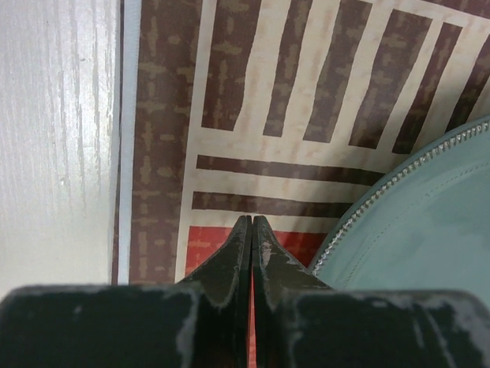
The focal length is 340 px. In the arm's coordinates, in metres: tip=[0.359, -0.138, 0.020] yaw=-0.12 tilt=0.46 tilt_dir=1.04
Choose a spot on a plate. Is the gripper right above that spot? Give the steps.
Plate: at (469, 221)
Spot straight below the gripper: (249, 212)
Error right in the picture ≈ 0.117 m
Error up in the picture ≈ -0.018 m
Picture right, in the arm's axes = (cos(yaw), sin(yaw)) = (cos(-0.12), sin(-0.12)) = (0.993, -0.120)
Picture up, in the arm's axes = (-sin(yaw), cos(yaw)) = (0.120, 0.993)
Move = error right × picture right + error up × picture up = 0.117 × (0.993, -0.120) + (-0.018) × (0.120, 0.993) = (0.114, -0.032) m
Goal = tip + move = (0.359, -0.138) + (0.114, -0.032) = (0.473, -0.170) m
Length of the move = √(0.114² + (-0.032)²) = 0.118 m
Lined up (within 0.02 m)? 0.118 ≥ 0.02, so no
